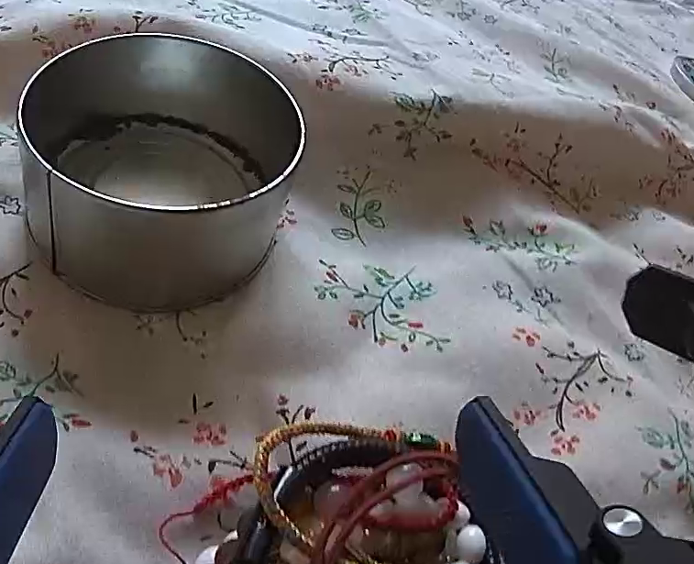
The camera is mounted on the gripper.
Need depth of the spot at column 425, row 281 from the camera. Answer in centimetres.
About 22.5cm.
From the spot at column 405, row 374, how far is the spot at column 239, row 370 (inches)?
About 2.2in.
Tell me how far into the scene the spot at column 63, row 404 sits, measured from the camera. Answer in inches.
About 5.7in.
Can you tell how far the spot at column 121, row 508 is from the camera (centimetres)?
About 13.1cm.
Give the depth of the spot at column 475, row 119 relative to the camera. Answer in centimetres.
About 26.3cm.
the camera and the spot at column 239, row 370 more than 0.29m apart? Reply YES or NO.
NO.
